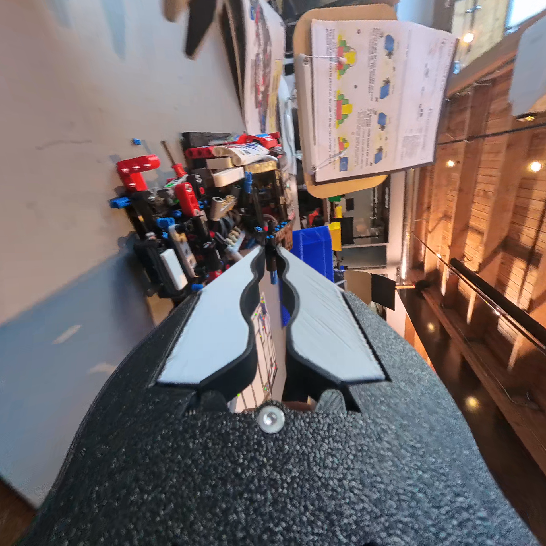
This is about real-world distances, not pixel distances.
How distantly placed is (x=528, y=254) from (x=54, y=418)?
508.7 centimetres

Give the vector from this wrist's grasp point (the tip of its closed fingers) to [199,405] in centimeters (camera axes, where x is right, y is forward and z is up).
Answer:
(-1.9, -9.2, -4.9)

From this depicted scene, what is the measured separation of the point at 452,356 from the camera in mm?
4510

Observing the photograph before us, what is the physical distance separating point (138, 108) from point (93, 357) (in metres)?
0.152

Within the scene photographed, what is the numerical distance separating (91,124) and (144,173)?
0.035 metres

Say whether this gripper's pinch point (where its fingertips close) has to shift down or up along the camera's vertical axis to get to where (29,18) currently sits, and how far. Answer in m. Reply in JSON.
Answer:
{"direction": "up", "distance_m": 0.092}

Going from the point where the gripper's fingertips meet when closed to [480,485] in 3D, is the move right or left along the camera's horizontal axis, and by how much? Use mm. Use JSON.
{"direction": "right", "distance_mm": 41}

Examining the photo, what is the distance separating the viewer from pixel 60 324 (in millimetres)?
101

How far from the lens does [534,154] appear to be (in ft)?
10.566

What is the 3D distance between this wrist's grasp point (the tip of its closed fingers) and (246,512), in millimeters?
126

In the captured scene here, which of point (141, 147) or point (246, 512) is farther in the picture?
point (141, 147)

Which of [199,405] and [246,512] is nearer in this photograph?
[246,512]

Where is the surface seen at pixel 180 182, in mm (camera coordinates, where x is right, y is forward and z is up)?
(-62, 155, 61)

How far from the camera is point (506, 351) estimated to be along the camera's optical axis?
13.037 feet

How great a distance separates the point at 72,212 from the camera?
4.26 inches

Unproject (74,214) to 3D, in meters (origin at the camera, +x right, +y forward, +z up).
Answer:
(-0.094, 0.109, 0.028)

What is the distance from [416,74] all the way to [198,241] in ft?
2.300

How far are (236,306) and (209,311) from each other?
0.034 feet

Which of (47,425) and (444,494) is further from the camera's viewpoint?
(47,425)

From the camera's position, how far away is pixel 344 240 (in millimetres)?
3711

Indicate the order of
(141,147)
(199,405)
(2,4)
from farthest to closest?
(141,147) > (2,4) > (199,405)

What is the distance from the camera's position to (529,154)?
3320mm

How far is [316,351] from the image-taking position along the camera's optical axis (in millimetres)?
72

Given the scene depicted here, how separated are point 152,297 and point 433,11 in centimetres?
761.3

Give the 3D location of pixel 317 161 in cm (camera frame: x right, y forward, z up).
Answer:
(10.3, 53.0, 25.7)

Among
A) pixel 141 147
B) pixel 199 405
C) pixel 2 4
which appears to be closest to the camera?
pixel 199 405

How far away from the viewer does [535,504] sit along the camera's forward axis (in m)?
2.526
